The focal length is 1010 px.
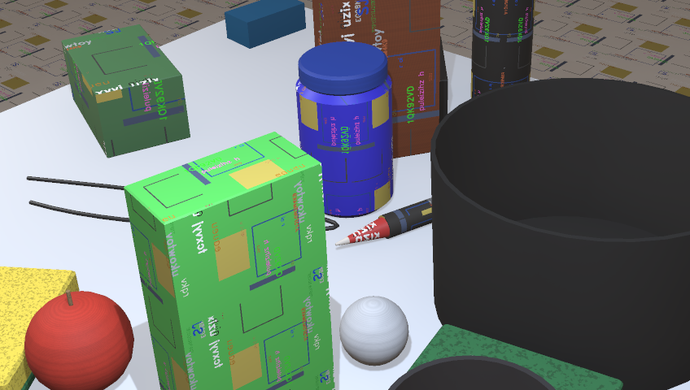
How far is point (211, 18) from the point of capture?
120.59 inches

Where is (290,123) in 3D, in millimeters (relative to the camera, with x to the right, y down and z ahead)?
(-48, -64, 905)

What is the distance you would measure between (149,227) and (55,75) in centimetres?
242.1

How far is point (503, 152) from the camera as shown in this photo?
71.7cm

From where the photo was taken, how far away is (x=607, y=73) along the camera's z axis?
2.632 meters

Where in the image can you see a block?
(264, 21)

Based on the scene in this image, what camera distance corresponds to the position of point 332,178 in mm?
748

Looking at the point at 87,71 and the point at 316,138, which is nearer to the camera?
the point at 316,138

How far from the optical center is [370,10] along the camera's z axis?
0.770 meters

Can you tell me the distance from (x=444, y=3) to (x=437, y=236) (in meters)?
2.547

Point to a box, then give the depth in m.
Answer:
(126, 90), 0.843 m

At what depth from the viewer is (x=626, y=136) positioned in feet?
2.327

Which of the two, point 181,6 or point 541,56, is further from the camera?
point 181,6

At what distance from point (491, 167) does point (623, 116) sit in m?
0.097

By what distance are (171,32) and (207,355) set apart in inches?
101.86

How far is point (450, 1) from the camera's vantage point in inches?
122.21

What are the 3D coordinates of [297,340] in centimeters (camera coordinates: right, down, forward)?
(-2.5, 7.6, 52.6)

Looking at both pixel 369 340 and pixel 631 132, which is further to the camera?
pixel 631 132

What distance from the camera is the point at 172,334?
19.23 inches
